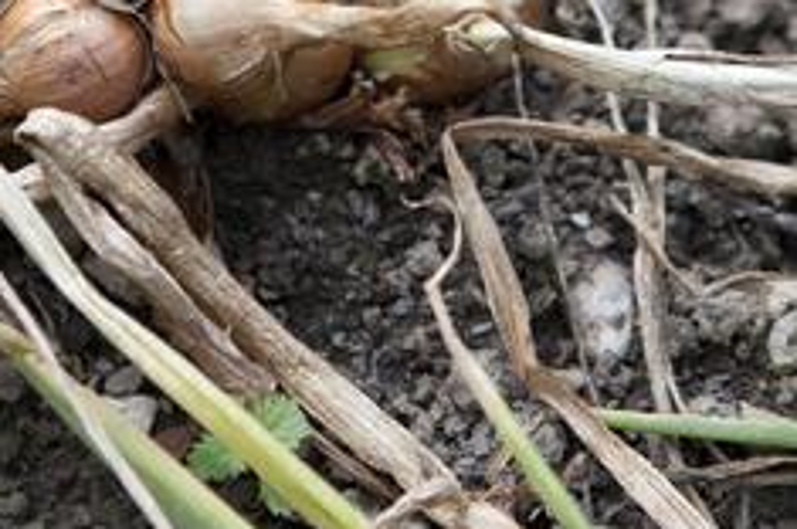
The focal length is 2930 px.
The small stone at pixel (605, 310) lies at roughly 58 centimetres from the camera.
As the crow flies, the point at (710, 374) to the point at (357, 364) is 7 centimetres.
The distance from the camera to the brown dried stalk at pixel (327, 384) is 56 centimetres.
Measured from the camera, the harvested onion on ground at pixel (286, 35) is 56 centimetres away.
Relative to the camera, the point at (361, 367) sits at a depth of 57 centimetres.
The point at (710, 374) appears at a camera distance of 58 centimetres.
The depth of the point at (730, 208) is 60 centimetres.
